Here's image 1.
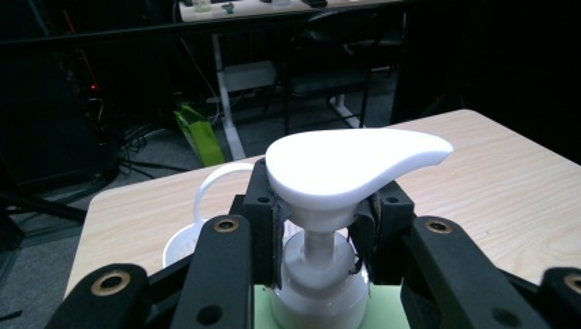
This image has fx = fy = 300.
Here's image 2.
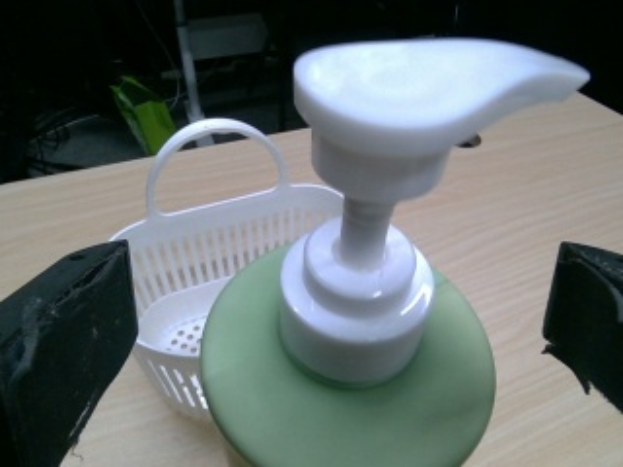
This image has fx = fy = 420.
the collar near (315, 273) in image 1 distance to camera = 10.8 cm
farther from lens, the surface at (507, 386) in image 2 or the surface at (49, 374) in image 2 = the surface at (507, 386) in image 2
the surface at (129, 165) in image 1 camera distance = 157.5 cm
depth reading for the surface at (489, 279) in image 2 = 36.8 cm
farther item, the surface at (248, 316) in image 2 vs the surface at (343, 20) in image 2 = the surface at (343, 20) in image 2
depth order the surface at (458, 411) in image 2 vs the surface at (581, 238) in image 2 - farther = the surface at (581, 238) in image 2
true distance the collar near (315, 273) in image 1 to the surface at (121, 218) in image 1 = 43.4 cm
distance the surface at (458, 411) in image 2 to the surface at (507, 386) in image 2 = 22.9 cm
